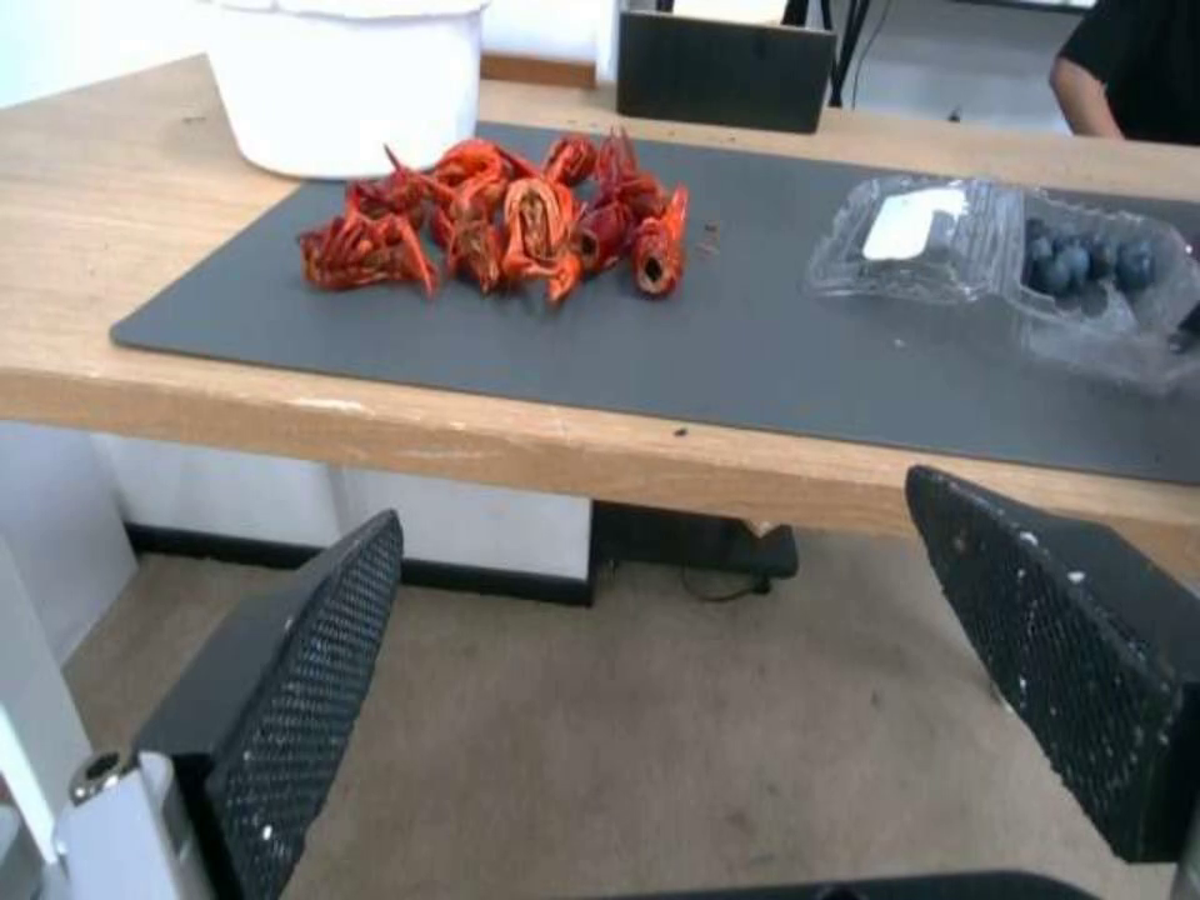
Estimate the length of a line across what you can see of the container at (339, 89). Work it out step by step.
Real size ≈ 18.3 cm
Opposite edges: (219, 89), (478, 89)
Apparent size = 478 - 219 = 259 px
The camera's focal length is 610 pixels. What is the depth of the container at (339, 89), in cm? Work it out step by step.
Depth = focal length * real size / apparent size = 610 * 18.3 / 259 = 43.1 cm
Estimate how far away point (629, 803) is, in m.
0.99
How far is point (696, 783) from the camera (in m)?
1.02
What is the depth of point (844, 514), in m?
0.25
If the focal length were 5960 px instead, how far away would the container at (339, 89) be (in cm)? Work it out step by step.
Depth = focal length * real size / apparent size = 5960 * 18.3 / 259 = 421.1 cm
